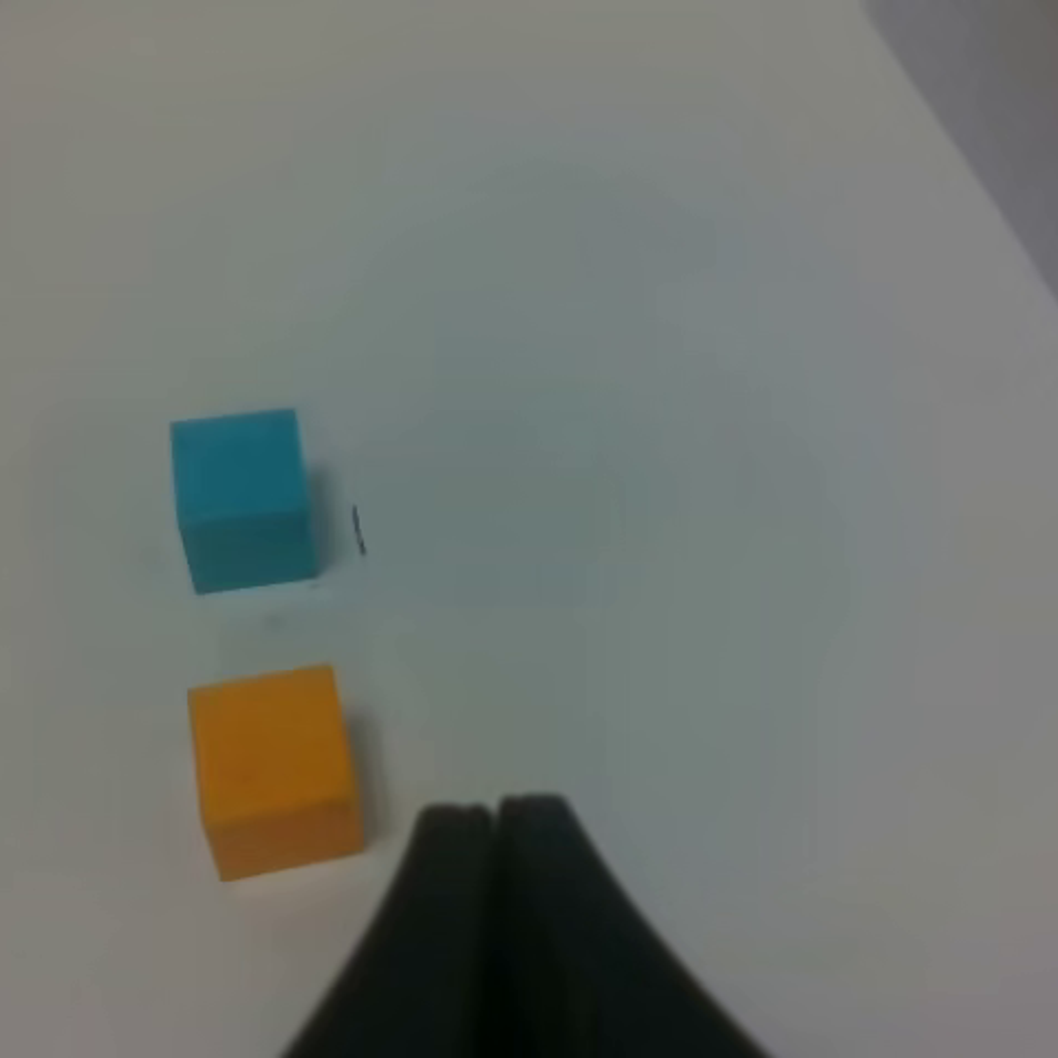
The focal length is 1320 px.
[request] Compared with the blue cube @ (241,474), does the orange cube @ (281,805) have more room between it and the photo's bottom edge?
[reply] no
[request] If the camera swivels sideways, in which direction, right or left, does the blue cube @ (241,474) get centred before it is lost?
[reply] left
